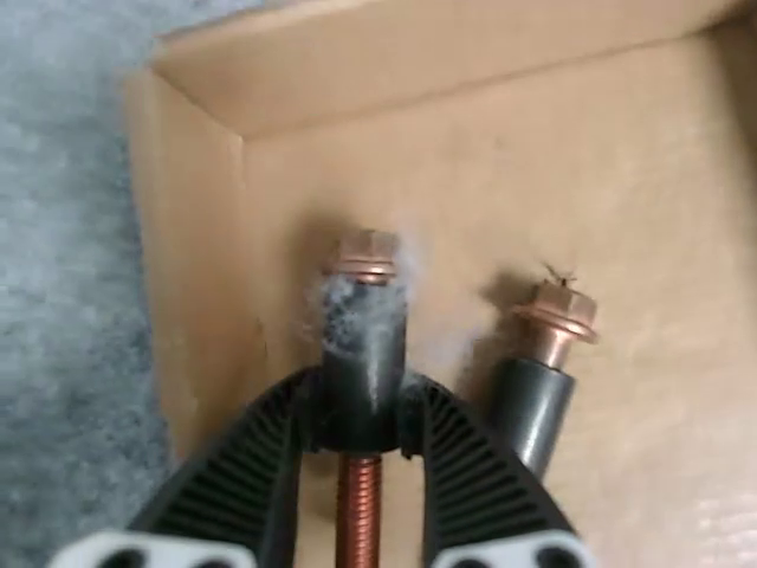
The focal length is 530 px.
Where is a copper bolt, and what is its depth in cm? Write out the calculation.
Position in the image: (558, 312)
Endpoints: (524, 345), (588, 297)
Size in pixels = √((588 − 524)² + (345 − 297)²) = 80 px
Actual size ≈ 1.9 cm
Depth = focal length × actual size / size in pixels = 530 × 1.9 / 80 = 12.6 cm
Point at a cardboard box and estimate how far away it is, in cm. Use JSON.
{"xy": [576, 135], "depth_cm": 14.3}
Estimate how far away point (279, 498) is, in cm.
8.9
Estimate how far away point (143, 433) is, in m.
0.14
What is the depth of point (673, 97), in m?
0.14
